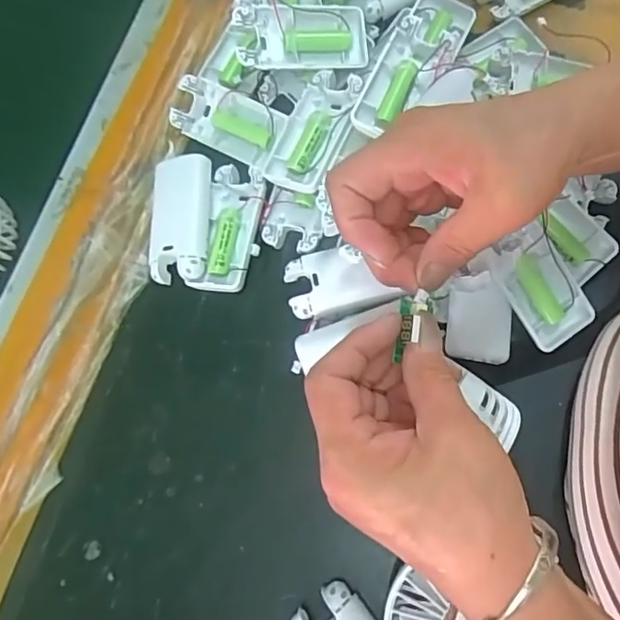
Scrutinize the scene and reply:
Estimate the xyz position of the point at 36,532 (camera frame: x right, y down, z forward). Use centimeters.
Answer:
(-17.0, 14.1, 38.8)

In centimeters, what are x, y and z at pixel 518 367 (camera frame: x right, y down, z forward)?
(14.1, 3.9, 35.0)

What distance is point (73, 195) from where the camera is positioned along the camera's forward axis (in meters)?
0.424

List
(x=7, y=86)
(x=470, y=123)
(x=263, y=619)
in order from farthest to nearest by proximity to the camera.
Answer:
(x=7, y=86) → (x=263, y=619) → (x=470, y=123)

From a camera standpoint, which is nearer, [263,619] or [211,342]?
[263,619]

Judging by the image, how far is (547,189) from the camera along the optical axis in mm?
210

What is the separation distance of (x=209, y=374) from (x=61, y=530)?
13.1 cm

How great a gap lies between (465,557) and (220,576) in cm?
21.5

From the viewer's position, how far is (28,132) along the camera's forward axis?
109.3 centimetres

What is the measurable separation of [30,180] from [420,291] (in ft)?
3.609

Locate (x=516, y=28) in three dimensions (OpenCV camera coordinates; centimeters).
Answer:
(16.0, -21.7, 39.3)

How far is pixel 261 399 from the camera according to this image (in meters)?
0.379

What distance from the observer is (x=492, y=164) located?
208 millimetres

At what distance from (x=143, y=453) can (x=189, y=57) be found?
0.991 ft

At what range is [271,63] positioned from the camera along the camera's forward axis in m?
0.399

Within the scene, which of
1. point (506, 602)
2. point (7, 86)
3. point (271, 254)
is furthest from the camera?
point (7, 86)

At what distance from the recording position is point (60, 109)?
42.27 inches

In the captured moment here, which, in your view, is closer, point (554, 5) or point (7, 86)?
point (554, 5)

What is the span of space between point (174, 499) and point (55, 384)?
112 mm

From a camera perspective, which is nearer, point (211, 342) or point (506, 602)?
point (506, 602)

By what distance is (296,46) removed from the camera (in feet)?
1.304

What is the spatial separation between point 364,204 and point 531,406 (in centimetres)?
19.8

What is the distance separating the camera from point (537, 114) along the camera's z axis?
0.211 meters
